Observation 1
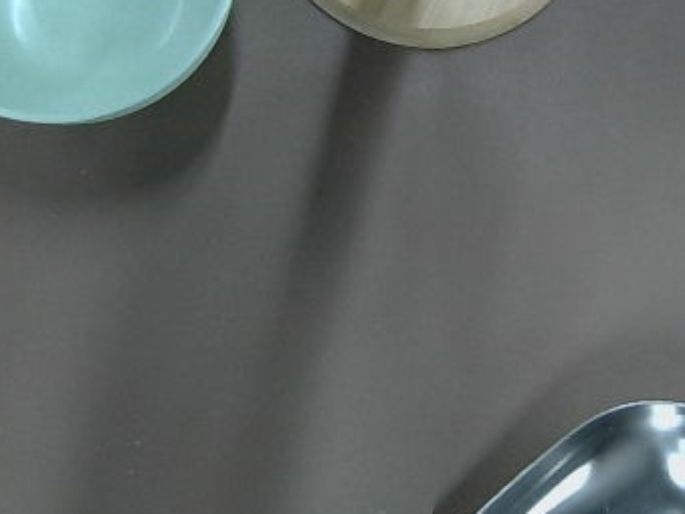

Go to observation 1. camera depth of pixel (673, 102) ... 0.398 m.
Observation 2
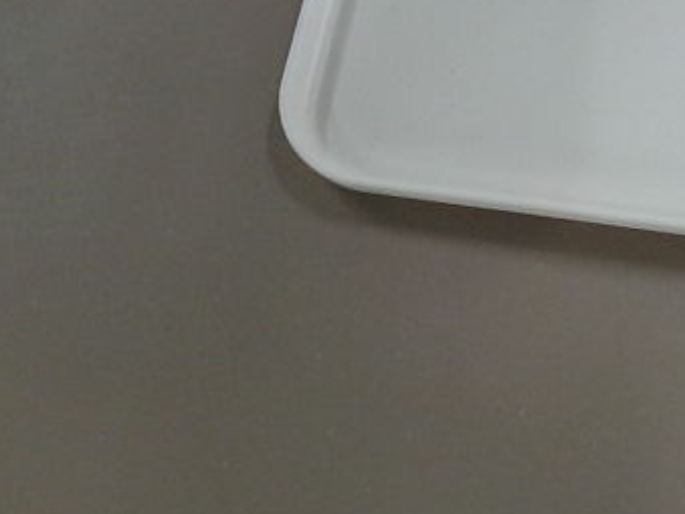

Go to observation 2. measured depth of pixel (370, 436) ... 0.286 m.
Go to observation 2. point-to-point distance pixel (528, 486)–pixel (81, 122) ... 0.199 m.
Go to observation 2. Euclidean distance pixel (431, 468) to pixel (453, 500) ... 0.012 m.
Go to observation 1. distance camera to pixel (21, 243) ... 0.406 m.
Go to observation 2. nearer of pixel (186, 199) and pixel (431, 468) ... Pixel (431, 468).
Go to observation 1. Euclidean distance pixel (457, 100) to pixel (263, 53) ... 0.086 m.
